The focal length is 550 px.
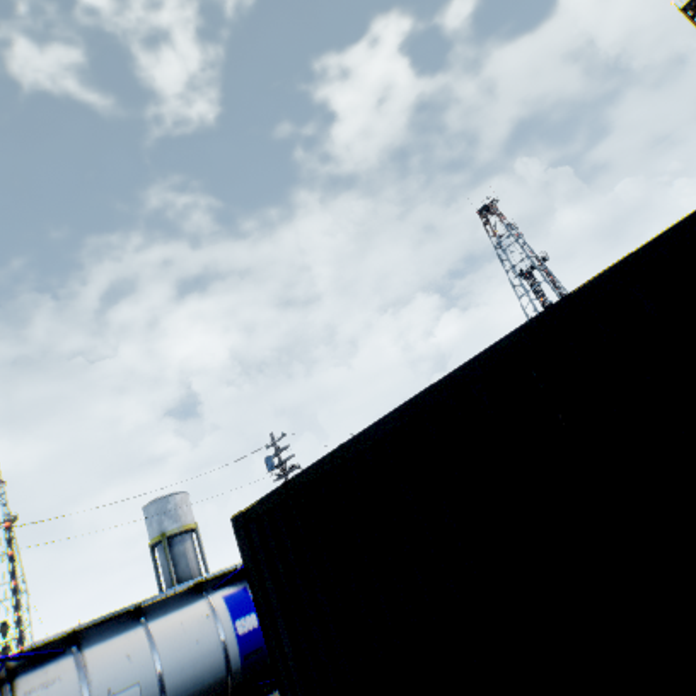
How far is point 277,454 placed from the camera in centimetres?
3315

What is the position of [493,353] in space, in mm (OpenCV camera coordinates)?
(1218, 23, 4572)

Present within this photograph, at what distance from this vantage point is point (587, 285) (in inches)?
157

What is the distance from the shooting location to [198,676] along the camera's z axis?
44.7 feet

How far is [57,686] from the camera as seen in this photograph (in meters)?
11.9

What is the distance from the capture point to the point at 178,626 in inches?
545

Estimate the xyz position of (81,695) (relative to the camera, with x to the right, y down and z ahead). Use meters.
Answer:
(-5.37, 6.90, 12.07)

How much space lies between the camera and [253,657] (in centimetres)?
1461

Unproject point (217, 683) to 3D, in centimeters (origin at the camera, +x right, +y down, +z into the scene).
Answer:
(-299, 764, 1389)

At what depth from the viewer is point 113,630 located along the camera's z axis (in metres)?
13.2

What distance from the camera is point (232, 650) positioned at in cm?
1430

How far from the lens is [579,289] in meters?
4.02
